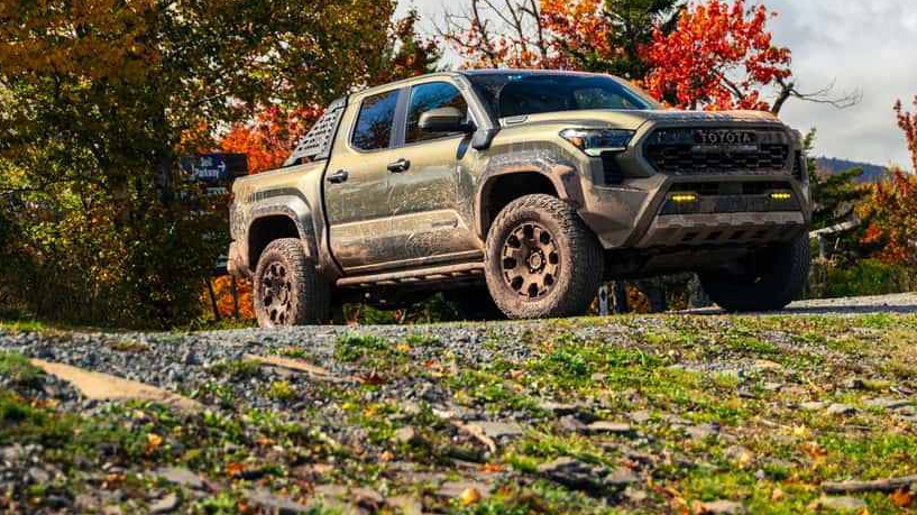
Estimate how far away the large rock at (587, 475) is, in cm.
584.0
